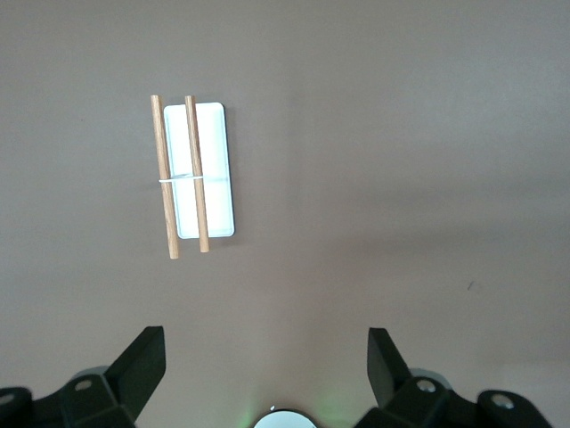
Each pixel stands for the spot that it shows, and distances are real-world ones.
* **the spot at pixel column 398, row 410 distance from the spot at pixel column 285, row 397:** 0.699 m
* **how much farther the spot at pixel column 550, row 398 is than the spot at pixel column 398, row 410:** 0.608 m
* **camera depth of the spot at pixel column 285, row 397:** 0.715 m
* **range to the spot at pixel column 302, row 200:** 0.641 m
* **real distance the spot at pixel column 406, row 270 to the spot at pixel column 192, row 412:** 0.534 m
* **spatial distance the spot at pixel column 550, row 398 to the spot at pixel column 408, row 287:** 0.386 m
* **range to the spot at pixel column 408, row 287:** 0.667 m
